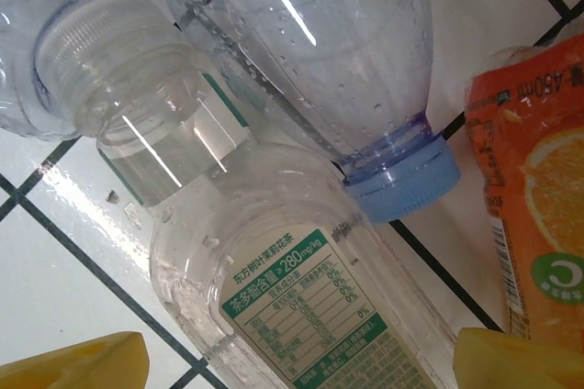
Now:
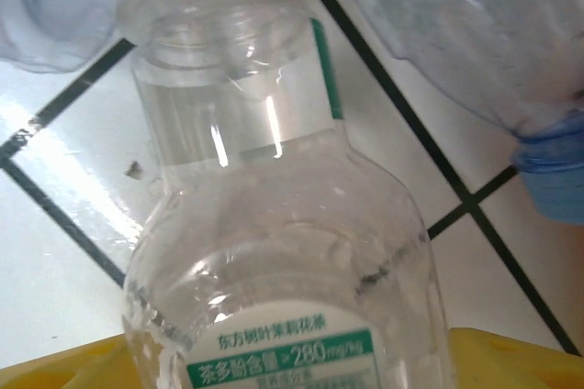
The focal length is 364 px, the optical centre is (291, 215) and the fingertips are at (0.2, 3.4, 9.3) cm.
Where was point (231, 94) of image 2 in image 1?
[168, 144]
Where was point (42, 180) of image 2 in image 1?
[48, 210]
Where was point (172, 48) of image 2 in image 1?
[118, 129]
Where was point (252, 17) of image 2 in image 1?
[164, 85]
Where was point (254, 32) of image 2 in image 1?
[170, 94]
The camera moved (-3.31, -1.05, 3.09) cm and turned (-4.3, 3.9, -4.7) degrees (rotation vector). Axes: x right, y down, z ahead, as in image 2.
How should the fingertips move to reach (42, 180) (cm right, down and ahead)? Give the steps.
Same point in image 1: (48, 210)
Lens distortion: small
With the camera's turn undone = (48, 210) rotated by (4.3, -3.9, 4.7) degrees = (11, 160)
Shift in x = 11 − 42 = -31 px
Pixels from centre = 11 − 291 = -280 px
Depth = (focal length × move right − pixels from centre × move ahead) / shift = (364 × (-3.31) − (-280) × 3.09) / (-31) = (-1204.84 − (-865.2)) / (-31) = -339.64 / (-31) = 11.0 cm
Right of the camera = (x − centre x) × depth / focal length = (42 − 291) × 11.0 / 364 = -7.5 cm
Down from the camera = (y − centre y) × depth / focal length = (180 − 215) × 11.0 / 364 = -1.1 cm
From the fingertips = (right, down, depth) − fingertips = (-7.5, -1.1, 11.0) − (0.2, 3.4, 9.3) = (-7.7, -4.5, 1.7) cm
Would closing now pinch that exact spot? no
